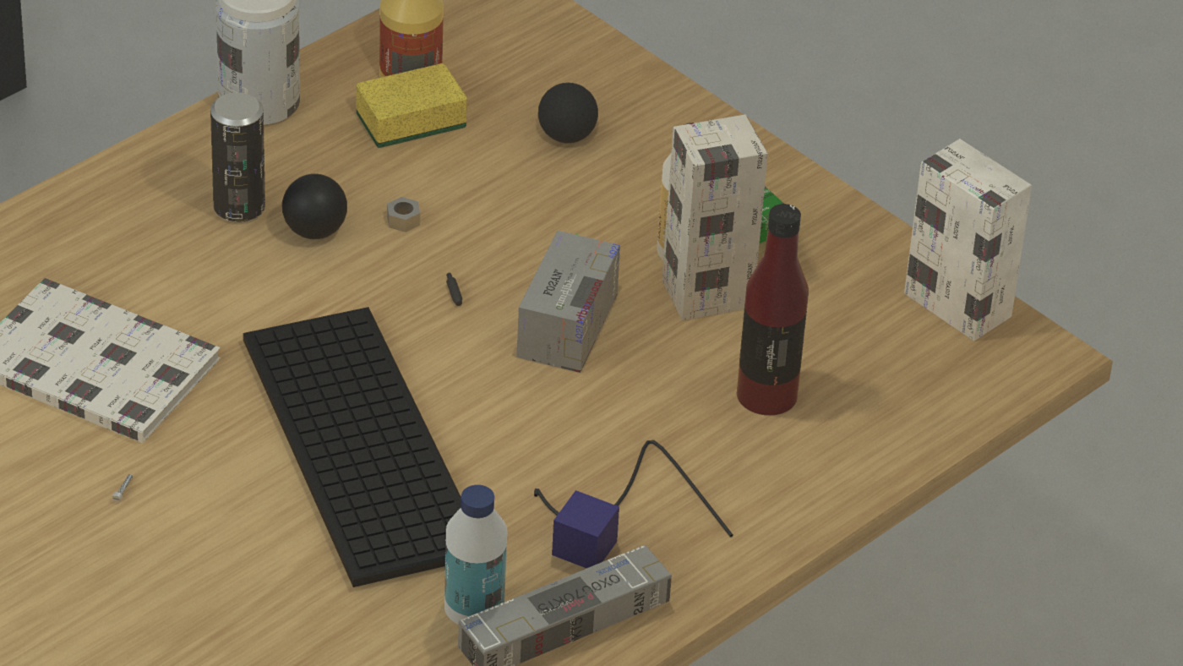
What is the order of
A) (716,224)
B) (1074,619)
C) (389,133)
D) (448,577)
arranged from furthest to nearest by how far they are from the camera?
(1074,619), (389,133), (716,224), (448,577)

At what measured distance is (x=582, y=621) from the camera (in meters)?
3.436

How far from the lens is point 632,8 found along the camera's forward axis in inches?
212.85

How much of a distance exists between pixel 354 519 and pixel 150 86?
181.2 centimetres

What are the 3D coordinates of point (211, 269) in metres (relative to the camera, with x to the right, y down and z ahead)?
(-0.383, -0.064, 3.813)

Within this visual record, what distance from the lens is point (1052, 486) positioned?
4702 mm

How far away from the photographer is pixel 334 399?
365.1 centimetres

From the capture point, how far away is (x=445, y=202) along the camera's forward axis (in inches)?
153.82

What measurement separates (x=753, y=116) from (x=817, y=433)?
1.612 metres

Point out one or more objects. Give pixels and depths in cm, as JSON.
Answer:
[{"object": "sponge", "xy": [411, 105], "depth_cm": 396.0}, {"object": "box", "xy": [713, 215], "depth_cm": 370.2}]

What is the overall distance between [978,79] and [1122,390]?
2.143ft

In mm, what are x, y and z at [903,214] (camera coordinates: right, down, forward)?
(420, -160, 5087)

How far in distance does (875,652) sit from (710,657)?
198 mm

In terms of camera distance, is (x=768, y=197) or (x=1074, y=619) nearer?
(x=768, y=197)

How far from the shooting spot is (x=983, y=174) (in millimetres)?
3704

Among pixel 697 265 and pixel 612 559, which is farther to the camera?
pixel 697 265

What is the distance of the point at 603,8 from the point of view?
212.68 inches

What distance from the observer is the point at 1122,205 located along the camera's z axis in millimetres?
5120
